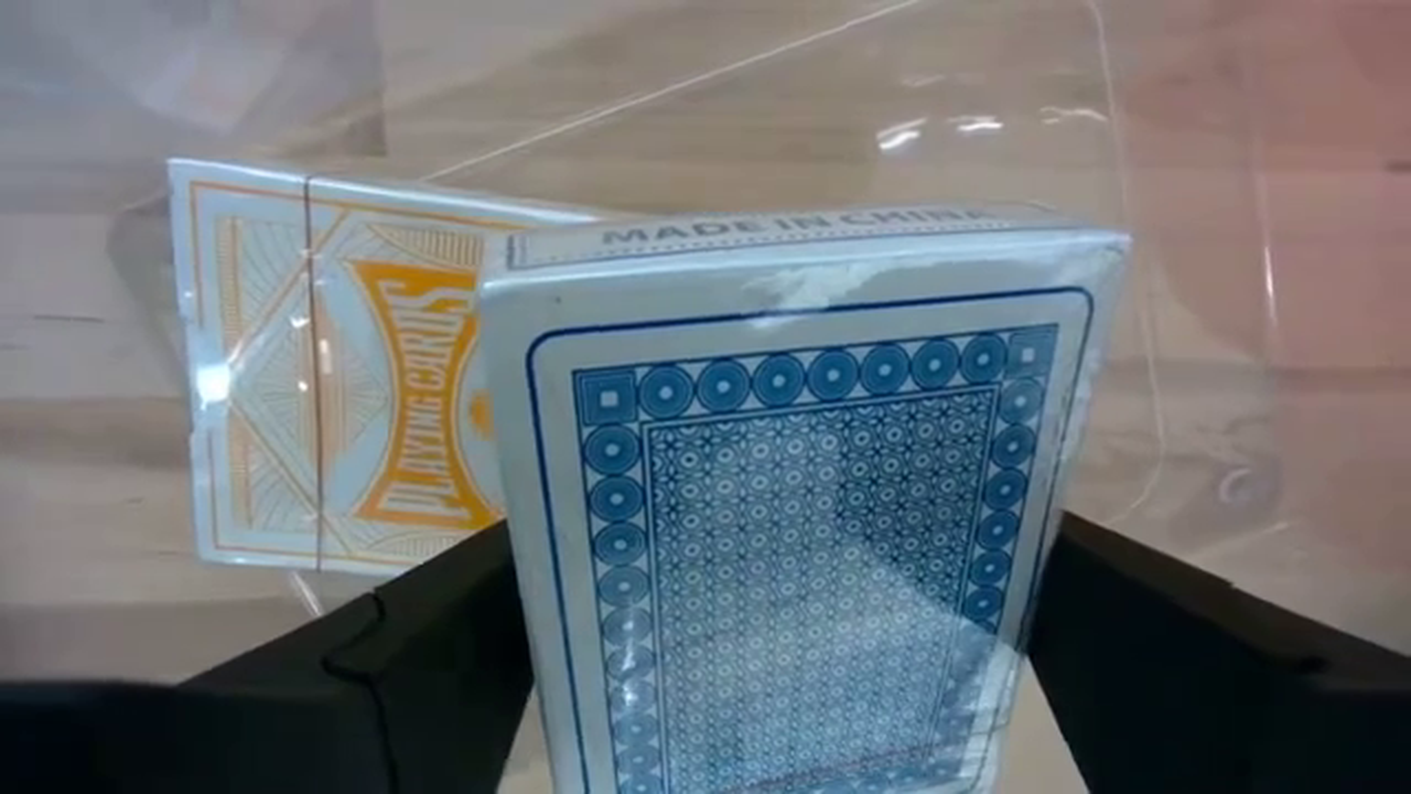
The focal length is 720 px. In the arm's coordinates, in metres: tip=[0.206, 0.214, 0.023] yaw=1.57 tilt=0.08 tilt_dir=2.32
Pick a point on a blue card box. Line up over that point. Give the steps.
Blue card box: pixel (796, 508)
Spot straight below the gripper: (777, 528)
Gap right in the image ≈ -0.002 m
Gap up in the image ≈ 0.016 m
Image right, in the arm's axes = (cos(yaw), sin(yaw)) = (cos(1.57), sin(1.57)) = (0.001, 1.000)
Image up, in the arm's axes = (-sin(yaw), cos(yaw)) = (-1.000, 0.001)
Move = gap right · image right + gap up · image up = -0.002 · (0.001, 1.000) + 0.016 · (-1.000, 0.001) = (-0.016, -0.002) m
Goal = tip + move = (0.206, 0.214) + (-0.016, -0.002) = (0.190, 0.212) m
Length of the move = √((-0.016)² + (-0.002)²) = 0.016 m
Lined up before moving (within 0.02 m)? 0.016 < 0.02, so yes
